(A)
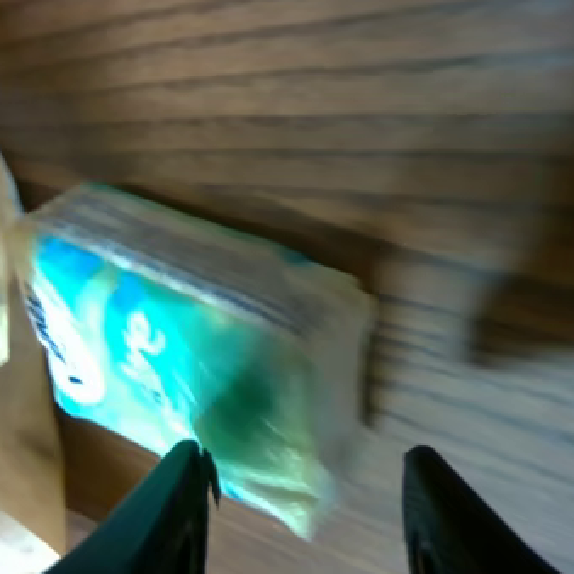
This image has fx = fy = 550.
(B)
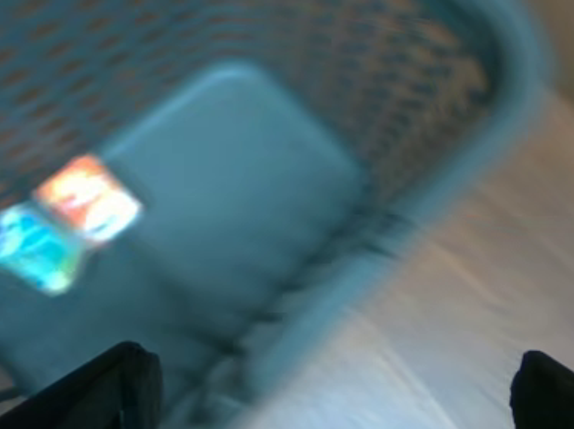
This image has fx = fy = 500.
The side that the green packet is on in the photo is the left.
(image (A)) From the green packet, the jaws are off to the right as seen in the photo.
